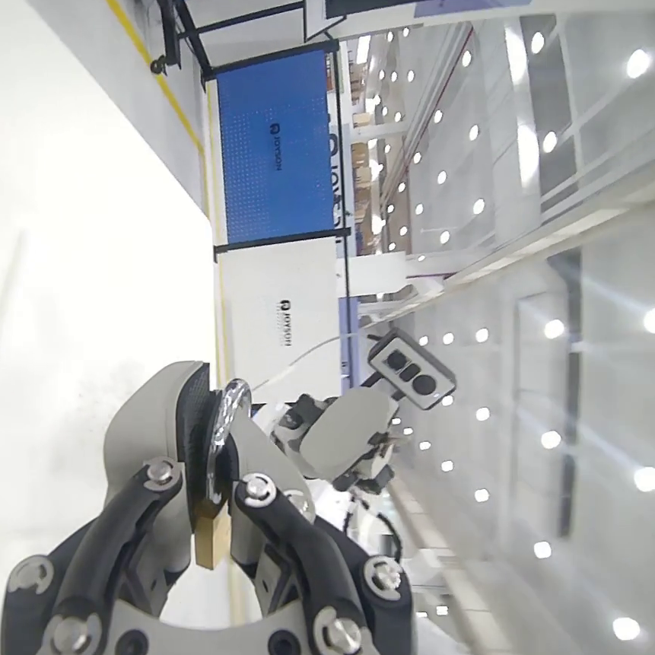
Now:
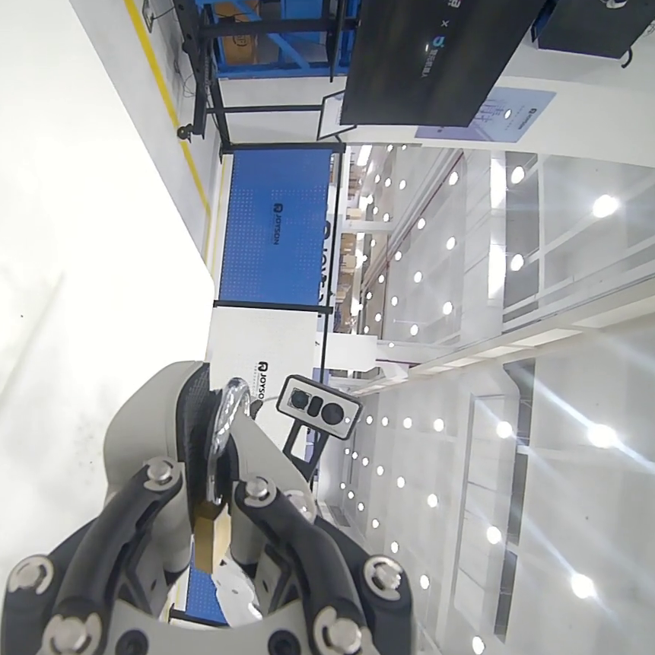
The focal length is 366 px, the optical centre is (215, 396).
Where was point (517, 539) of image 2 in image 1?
[576, 441]
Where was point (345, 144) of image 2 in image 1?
[338, 40]
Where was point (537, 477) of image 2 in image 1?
[595, 373]
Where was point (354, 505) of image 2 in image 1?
[401, 430]
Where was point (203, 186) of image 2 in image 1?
[190, 122]
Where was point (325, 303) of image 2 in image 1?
[342, 225]
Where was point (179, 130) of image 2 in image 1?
[153, 65]
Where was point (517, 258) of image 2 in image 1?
[550, 137]
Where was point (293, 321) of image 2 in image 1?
[310, 252]
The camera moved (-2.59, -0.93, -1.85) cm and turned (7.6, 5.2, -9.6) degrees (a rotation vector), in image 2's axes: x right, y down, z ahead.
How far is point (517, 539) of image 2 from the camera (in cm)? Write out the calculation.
In image 1: (576, 441)
Lens distortion: too large to triangulate
Depth by eye ≈ 411.2 cm
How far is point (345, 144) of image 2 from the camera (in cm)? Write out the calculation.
In image 1: (338, 40)
Lens distortion: too large to triangulate
Depth by eye ≈ 311.8 cm
